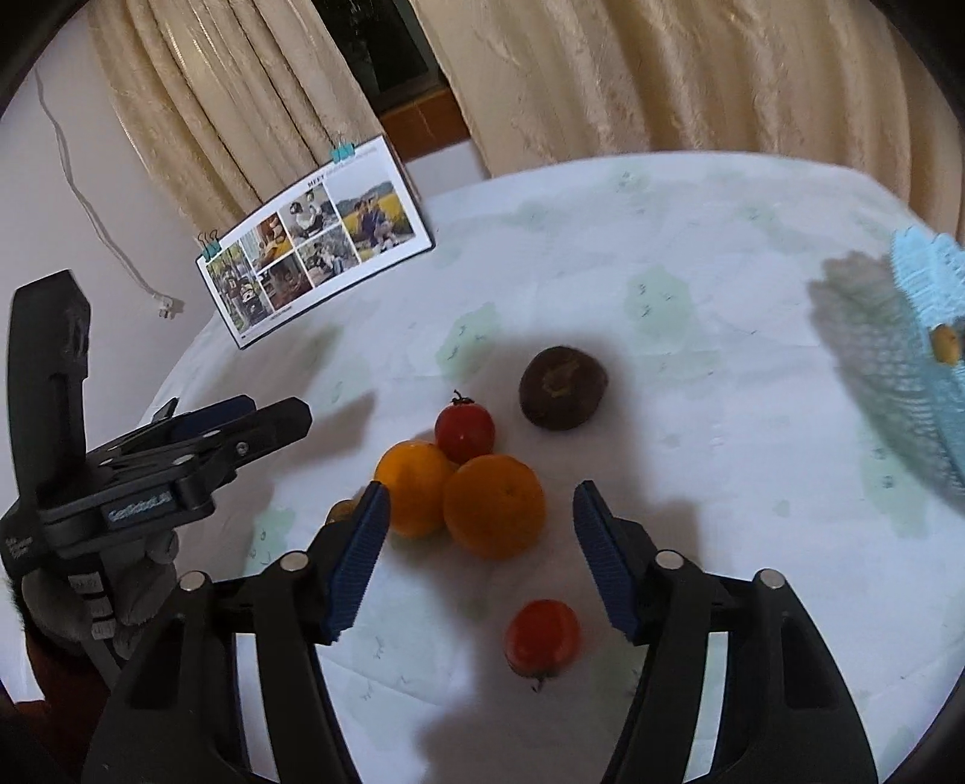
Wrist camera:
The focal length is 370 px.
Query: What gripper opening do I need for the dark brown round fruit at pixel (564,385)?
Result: 1.5 inches
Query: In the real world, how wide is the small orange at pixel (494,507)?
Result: 1.5 inches
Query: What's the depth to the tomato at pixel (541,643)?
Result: 3.8 inches
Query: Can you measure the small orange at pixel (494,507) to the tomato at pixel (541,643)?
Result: 2.0 inches
